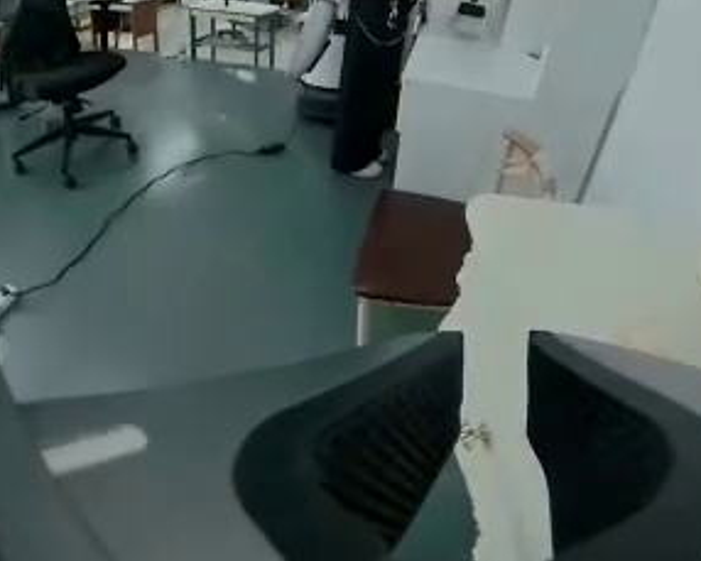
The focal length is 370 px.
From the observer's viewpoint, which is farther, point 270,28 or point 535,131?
point 270,28

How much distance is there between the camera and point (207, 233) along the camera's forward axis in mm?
1581

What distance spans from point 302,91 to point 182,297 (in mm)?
1453

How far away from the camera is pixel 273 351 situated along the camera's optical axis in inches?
49.06

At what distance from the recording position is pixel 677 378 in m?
0.065

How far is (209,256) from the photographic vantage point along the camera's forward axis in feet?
4.946

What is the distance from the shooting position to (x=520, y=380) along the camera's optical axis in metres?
0.304

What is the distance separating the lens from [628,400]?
0.217 feet

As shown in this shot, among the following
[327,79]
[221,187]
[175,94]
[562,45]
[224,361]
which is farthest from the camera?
[175,94]

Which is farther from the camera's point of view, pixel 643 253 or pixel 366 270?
pixel 366 270

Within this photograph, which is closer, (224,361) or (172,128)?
(224,361)

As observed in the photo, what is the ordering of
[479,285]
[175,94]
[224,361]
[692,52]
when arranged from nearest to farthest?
[479,285] → [692,52] → [224,361] → [175,94]

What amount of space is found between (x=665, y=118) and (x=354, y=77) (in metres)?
1.314

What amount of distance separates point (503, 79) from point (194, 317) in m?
1.250

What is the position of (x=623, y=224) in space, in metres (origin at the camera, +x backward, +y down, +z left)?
(-0.438, -0.062, -0.387)

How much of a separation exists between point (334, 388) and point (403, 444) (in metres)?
0.030

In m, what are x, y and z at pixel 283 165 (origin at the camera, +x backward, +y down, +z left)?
(-1.940, -0.569, 0.366)

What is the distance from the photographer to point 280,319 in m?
1.321

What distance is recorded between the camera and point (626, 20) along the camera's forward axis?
0.583 m

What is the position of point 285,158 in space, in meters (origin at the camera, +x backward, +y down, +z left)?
(-1.990, -0.625, 0.367)

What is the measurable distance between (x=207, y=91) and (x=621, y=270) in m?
2.947

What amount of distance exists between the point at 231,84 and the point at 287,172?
4.562 feet

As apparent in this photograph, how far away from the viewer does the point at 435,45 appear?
1165 mm
